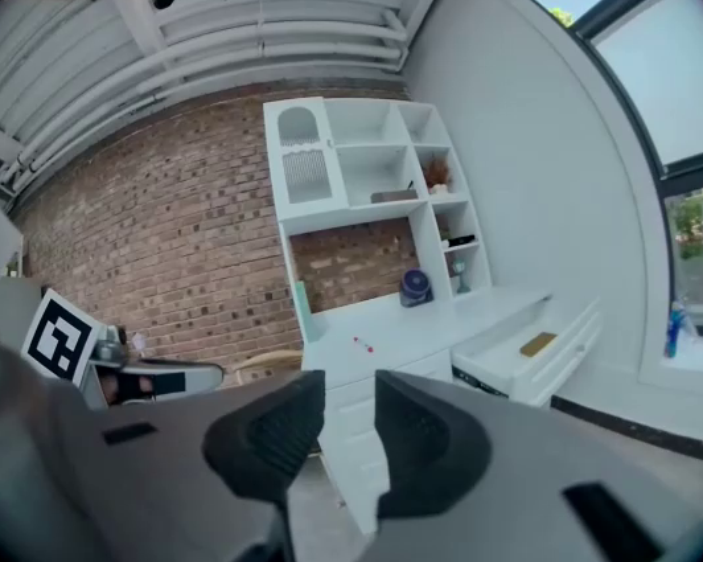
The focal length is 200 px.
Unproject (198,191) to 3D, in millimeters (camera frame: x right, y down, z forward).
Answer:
(-909, -526, 940)

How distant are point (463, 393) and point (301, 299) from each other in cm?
74.4

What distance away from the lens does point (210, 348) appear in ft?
3.118

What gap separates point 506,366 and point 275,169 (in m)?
1.094

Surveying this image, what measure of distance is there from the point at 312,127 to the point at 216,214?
71.3cm

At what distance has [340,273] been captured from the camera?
111.8 centimetres

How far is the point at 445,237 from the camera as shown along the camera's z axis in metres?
1.161

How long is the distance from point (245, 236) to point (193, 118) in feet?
3.340

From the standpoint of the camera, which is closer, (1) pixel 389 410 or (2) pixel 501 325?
(1) pixel 389 410

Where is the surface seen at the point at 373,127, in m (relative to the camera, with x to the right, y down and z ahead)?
(0.142, -0.969, 1.058)

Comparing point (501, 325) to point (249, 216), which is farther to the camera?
point (249, 216)

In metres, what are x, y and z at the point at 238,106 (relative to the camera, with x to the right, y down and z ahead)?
(-0.782, -1.197, 0.974)

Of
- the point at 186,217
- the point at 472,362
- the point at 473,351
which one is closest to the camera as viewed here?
the point at 472,362

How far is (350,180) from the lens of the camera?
1.056m

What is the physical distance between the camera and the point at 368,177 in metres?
1.077

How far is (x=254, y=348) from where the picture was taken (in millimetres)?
1008

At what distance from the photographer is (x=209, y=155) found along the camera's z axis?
0.947m

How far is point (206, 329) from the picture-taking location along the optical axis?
94.9 centimetres

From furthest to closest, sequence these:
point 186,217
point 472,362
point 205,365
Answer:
point 186,217 > point 472,362 > point 205,365

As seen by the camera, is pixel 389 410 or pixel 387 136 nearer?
pixel 389 410

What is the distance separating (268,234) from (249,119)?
83.9cm

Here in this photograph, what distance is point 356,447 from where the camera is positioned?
441 mm

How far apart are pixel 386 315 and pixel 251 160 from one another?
1.187 meters
